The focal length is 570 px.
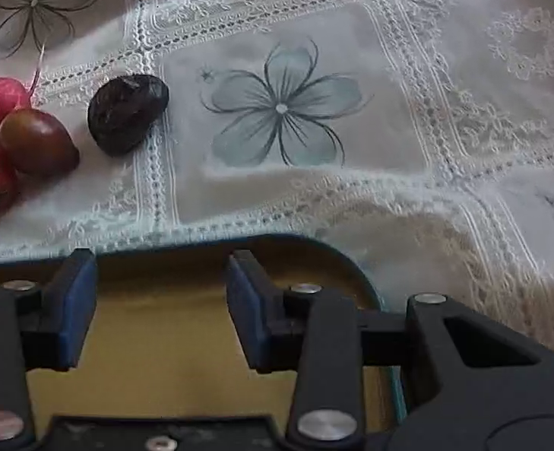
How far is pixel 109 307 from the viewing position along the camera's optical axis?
232 mm

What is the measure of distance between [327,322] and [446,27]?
9.24 inches

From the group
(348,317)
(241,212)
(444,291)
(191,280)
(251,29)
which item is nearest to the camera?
(348,317)

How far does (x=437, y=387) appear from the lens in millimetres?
72

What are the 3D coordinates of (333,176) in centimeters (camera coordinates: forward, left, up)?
(24.1, -2.4, 2.1)

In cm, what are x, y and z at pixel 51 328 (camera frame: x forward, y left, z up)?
(8.9, 3.7, -1.8)

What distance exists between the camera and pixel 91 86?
0.302 metres

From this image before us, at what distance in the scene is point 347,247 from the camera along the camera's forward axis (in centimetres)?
22.6

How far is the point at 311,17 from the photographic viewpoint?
11.52 inches

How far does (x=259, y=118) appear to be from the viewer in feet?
0.884

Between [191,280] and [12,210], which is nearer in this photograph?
[191,280]

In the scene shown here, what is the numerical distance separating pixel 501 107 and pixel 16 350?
244 mm

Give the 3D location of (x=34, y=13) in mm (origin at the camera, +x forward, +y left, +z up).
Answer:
(318, 153, 133)

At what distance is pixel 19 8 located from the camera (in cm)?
32.2

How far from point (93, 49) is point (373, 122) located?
0.568 feet

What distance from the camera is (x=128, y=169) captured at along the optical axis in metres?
0.271

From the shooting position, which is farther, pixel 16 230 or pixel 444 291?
pixel 16 230

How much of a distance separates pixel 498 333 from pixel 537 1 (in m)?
0.251

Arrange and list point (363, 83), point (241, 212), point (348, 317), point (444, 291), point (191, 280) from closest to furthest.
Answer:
point (348, 317)
point (444, 291)
point (191, 280)
point (241, 212)
point (363, 83)

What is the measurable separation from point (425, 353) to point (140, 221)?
0.635ft

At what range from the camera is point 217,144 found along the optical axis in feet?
0.881

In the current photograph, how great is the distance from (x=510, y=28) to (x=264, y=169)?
152 millimetres

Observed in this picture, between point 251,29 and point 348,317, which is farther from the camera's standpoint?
point 251,29
